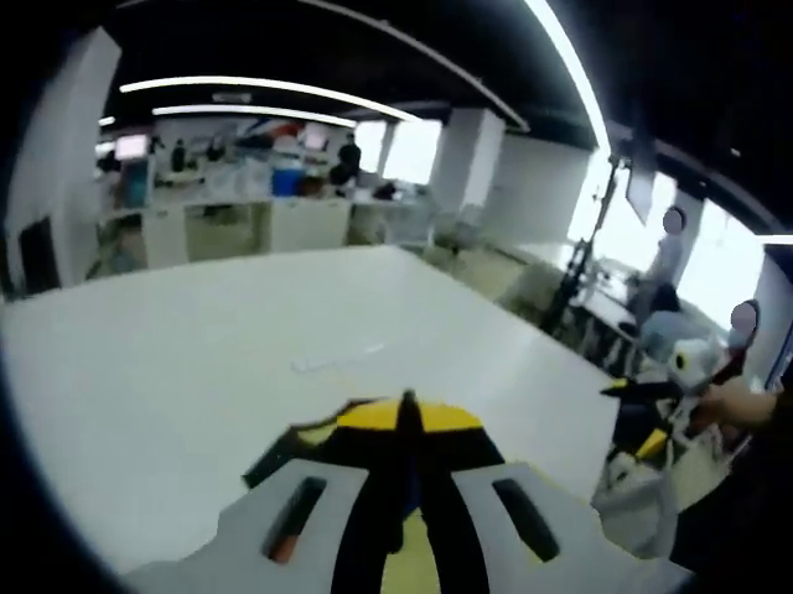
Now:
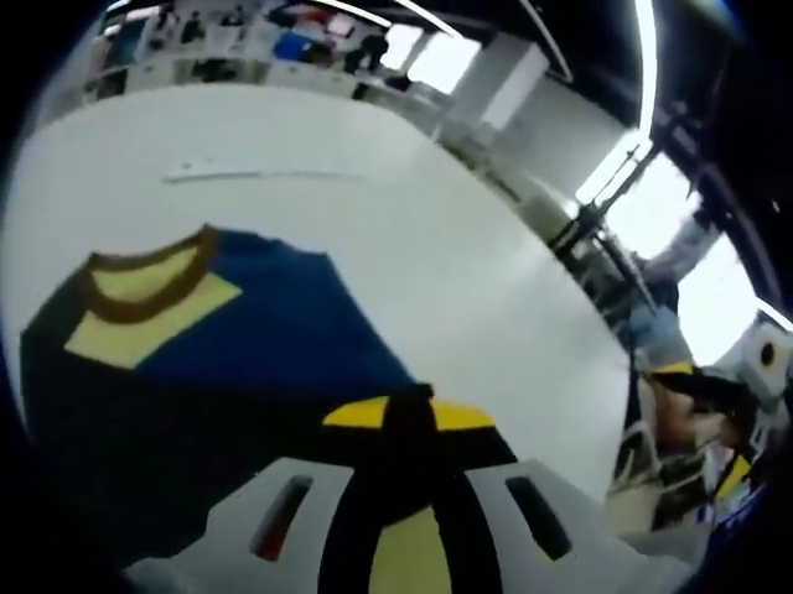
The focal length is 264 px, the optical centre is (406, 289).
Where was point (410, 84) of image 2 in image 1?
[395, 190]
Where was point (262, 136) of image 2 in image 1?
[334, 323]
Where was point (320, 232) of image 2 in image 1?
[404, 387]
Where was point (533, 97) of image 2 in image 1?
[502, 160]
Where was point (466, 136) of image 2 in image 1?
[456, 223]
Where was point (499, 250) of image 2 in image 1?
[500, 355]
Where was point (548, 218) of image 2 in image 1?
[546, 279]
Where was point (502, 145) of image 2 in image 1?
[490, 218]
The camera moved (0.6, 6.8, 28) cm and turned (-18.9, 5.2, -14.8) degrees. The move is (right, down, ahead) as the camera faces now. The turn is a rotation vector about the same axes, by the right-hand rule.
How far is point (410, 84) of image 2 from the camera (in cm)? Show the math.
Match in image 1: (395, 190)
Lens distortion: too large to triangulate
Estimated depth: about 219.7 cm
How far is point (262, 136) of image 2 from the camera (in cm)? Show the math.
Match in image 1: (334, 323)
Lens distortion: too large to triangulate
Estimated depth: about 32.0 cm
